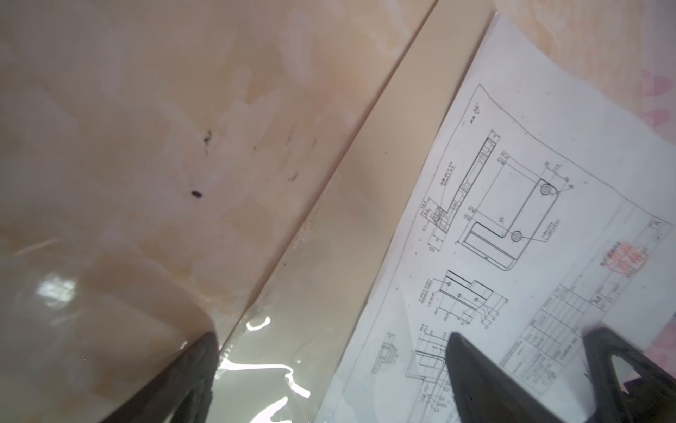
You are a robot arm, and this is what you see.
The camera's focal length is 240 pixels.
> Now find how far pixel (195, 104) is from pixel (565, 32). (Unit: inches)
Around 11.4 inches.
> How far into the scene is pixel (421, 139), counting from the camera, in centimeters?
Estimated at 13.5 centimeters.
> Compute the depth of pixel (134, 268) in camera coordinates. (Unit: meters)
The camera is 0.081 meters from pixel (134, 268).
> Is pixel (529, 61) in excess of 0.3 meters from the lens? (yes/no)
no
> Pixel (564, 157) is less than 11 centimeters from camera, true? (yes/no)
no
